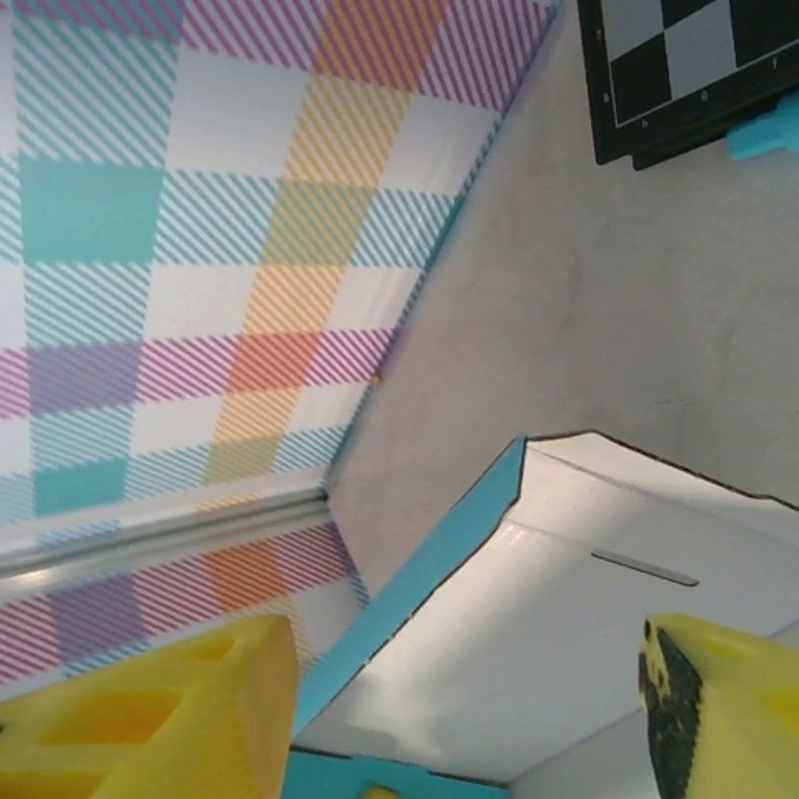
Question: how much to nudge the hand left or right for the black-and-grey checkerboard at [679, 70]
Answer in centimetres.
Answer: Close to 12.5cm right.

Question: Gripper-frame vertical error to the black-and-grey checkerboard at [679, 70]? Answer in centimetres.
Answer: Go 7.8cm up.

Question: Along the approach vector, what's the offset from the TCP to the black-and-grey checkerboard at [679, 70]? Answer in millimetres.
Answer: Around 348mm forward.

